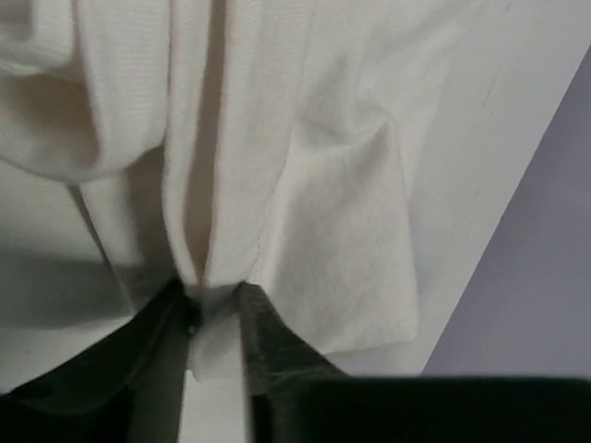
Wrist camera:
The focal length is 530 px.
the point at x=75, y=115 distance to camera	8.3 centimeters.
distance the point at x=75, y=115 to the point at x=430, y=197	35.4 centimeters.
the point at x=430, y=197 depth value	41.0 centimeters.
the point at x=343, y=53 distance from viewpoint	13.6 centimeters.
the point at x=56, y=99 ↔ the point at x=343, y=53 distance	7.7 centimeters.
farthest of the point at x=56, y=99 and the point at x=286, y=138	The point at x=286, y=138.
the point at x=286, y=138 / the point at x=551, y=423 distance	8.8 centimeters.
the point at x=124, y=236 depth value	12.2 centimeters.
